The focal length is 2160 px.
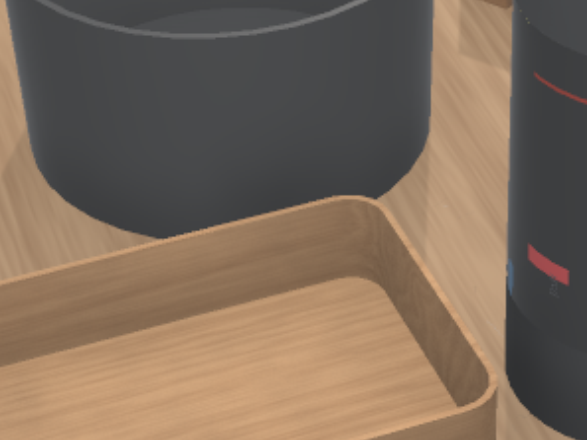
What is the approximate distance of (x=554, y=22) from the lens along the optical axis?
639 millimetres

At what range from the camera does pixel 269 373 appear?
0.757m

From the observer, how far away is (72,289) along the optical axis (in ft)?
2.482

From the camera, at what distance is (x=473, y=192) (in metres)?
0.840

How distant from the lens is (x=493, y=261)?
2.646 feet

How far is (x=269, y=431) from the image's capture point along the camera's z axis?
28.92 inches
